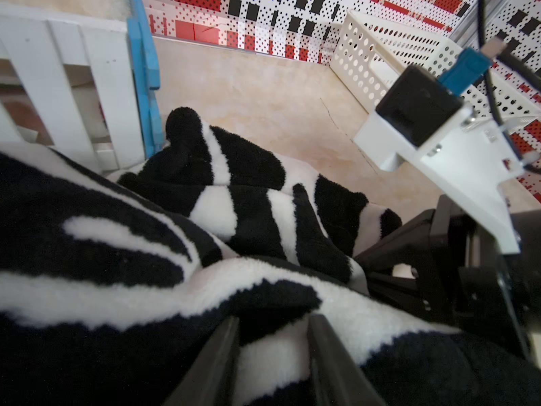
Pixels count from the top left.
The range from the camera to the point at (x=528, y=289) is 4.0 in.
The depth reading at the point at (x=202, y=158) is 7.1 in.
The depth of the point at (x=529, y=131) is 17.6 in.
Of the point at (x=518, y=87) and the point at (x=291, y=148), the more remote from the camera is the point at (x=518, y=87).
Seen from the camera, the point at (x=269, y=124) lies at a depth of 10.9 in.
